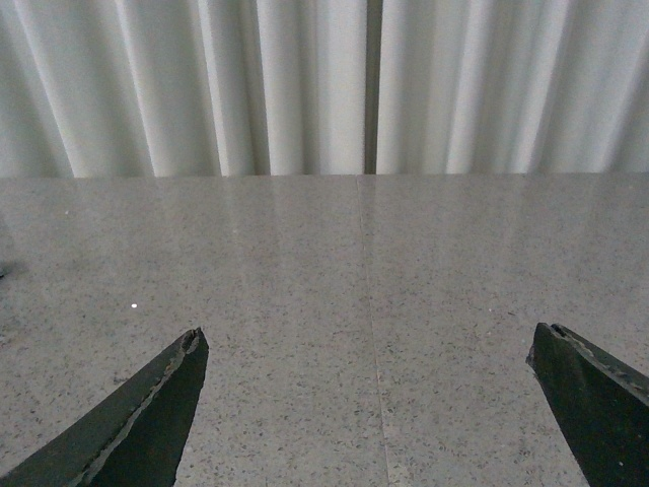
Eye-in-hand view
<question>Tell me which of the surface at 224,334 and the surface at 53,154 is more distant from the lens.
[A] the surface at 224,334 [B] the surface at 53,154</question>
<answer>[B]</answer>
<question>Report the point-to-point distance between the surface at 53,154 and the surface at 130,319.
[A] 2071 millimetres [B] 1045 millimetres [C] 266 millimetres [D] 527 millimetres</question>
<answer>[D]</answer>
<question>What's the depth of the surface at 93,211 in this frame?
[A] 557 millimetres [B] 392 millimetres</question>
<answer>[A]</answer>
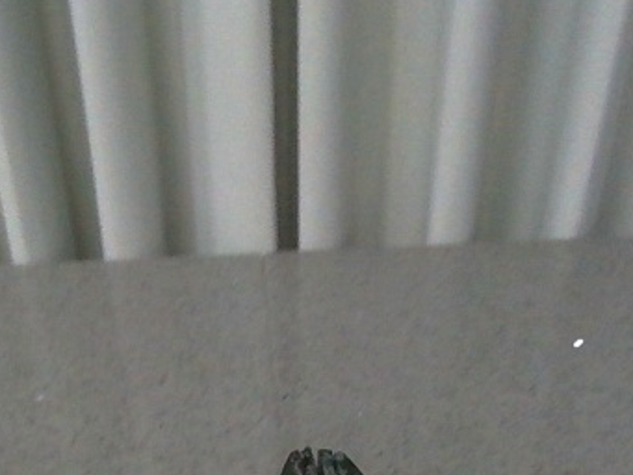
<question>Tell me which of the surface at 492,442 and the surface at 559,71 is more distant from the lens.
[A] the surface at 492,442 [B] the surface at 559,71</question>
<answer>[B]</answer>
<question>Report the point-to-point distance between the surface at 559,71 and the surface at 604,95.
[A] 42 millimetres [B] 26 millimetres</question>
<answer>[A]</answer>
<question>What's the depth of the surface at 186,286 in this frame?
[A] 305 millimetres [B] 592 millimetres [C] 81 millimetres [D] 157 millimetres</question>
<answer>[B]</answer>
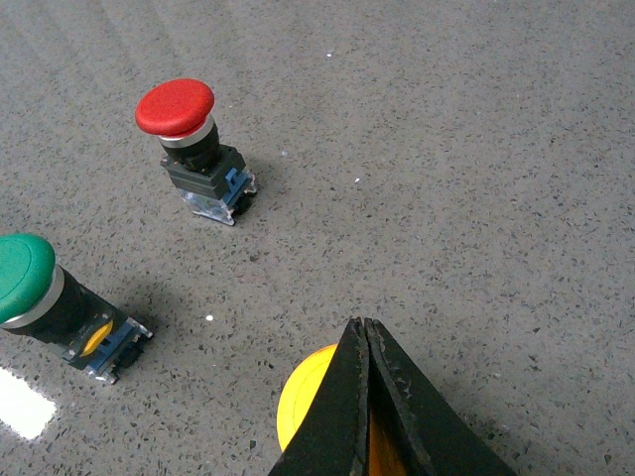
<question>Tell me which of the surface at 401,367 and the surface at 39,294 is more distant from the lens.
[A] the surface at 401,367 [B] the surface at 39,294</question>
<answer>[B]</answer>
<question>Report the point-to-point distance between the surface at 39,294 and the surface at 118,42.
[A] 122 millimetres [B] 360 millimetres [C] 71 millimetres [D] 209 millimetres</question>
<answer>[B]</answer>
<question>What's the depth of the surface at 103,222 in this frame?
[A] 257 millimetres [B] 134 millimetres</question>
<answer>[A]</answer>
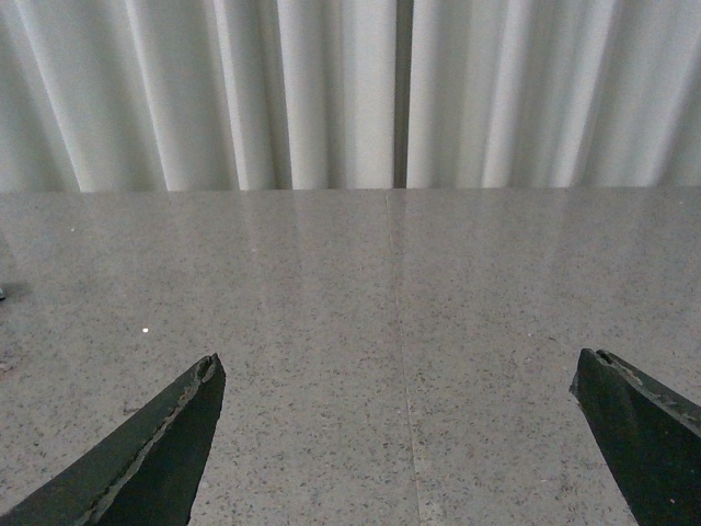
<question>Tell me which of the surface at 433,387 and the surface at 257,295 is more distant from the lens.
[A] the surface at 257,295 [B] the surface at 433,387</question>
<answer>[A]</answer>
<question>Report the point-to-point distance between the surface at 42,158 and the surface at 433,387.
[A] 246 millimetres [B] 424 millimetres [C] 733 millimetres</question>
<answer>[C]</answer>
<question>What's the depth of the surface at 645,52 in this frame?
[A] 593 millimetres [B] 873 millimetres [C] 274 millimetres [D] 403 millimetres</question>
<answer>[A]</answer>
